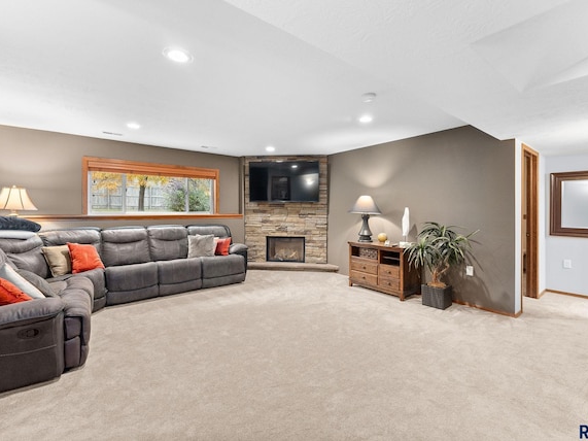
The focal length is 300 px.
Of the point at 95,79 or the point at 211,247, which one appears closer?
the point at 95,79

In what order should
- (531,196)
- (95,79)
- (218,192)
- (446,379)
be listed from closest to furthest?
(446,379)
(95,79)
(531,196)
(218,192)

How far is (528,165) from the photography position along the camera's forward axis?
421 centimetres

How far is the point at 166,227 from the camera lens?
4950mm

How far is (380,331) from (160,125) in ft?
12.0

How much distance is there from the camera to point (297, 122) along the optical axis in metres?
3.77

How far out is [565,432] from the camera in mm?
1648

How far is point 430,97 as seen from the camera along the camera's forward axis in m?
2.23

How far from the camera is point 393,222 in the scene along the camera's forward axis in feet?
15.8

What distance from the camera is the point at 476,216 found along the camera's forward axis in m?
3.78

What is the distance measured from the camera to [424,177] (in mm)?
4336

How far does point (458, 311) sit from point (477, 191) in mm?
1519

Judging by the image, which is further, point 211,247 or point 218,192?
point 218,192

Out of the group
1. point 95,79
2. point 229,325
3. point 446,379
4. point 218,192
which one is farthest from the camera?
point 218,192

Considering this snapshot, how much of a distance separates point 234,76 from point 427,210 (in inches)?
127

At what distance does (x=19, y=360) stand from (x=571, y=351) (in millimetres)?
4298

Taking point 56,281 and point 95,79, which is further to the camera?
point 56,281

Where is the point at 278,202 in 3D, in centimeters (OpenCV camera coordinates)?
(-31, -36, 601)

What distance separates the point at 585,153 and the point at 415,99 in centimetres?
320

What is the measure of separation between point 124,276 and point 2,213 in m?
1.92

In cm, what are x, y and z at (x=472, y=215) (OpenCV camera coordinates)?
(229, -6, 381)

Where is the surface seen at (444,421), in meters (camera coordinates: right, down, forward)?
(0.87, 1.17, 1.73)

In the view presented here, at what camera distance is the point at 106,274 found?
3.81 meters
